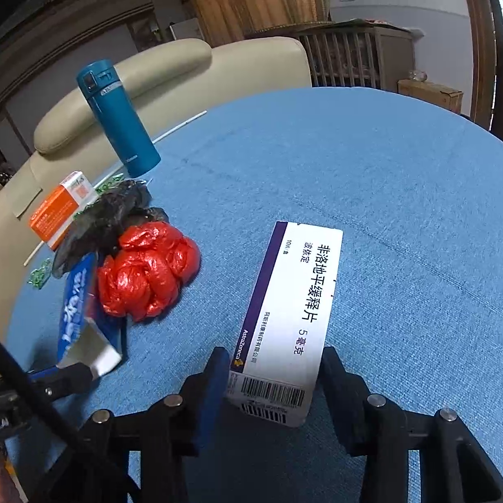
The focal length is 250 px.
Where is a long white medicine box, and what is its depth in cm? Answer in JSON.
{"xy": [296, 300], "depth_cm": 13.2}
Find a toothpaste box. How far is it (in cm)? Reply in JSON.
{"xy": [75, 309], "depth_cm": 13.6}
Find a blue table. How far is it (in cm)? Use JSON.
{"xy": [410, 203], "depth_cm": 17.9}
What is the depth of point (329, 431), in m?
0.107
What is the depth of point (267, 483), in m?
0.098
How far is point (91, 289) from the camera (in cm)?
14.0
